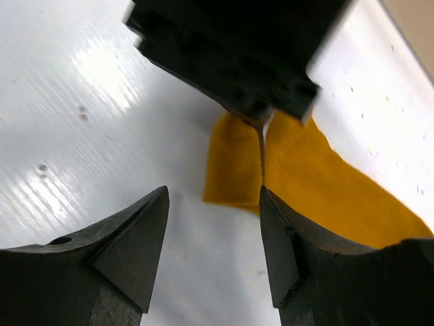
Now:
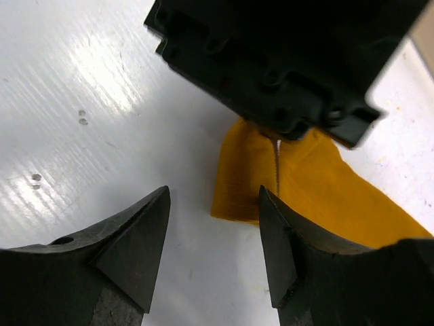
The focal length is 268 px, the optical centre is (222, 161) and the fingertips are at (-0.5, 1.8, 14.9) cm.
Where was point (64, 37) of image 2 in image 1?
[65, 41]
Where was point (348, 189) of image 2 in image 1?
[336, 177]
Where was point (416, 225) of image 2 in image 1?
[408, 212]
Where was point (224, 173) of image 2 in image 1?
[213, 160]
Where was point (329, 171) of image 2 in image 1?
[318, 159]
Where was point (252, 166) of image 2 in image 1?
[238, 153]
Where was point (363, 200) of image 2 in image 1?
[352, 187]
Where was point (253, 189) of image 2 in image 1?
[239, 175]
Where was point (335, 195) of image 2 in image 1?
[324, 182]
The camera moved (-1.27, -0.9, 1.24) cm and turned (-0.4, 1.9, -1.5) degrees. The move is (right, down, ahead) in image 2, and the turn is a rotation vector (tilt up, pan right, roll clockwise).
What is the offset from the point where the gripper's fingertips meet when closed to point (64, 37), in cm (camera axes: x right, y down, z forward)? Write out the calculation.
Same point in image 1: (65, 41)
Lens distortion: small
Corrected for the turn = (65, 41) rotated by (0.4, -1.9, 1.5) degrees = (56, 32)
Disparity in x = 56 - 64 = -8 px, too small to triangulate
Depth by eye: about 15.7 cm
Right of the camera: about -9.4 cm
Down from the camera: about -7.4 cm
Offset = (right, down, depth) - fingertips = (-9.4, -7.4, 15.7) - (-0.5, 1.8, 14.9) = (-8.9, -9.2, 0.8) cm
Between the fingers? no
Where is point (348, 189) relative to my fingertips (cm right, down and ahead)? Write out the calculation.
Same point in image 1: (336, 177)
Lens distortion: small
Corrected for the turn = (336, 177) rotated by (0.4, -1.9, 1.5) degrees = (325, 178)
Disparity in x = 325 - 348 = -23 px
Pixels from centre = 325 - 222 = 103 px
Depth = (focal length * move right - pixels from centre * move ahead) / disparity = (268 * (-1.27) - 103 * 1.24) / (-23) = (-340.36 - 127.72) / (-23) = -468.08 / (-23) = 20.4 cm
Right of the camera = (x - centre x) * depth / focal length = (348 - 222) * 20.4 / 268 = 9.6 cm
Down from the camera = (y - centre y) * depth / focal length = (189 - 161) * 20.4 / 268 = 2.1 cm
Offset = (right, down, depth) - fingertips = (9.6, 2.1, 20.4) - (-0.5, 1.8, 14.9) = (10.1, 0.3, 5.5) cm
Between the fingers? no
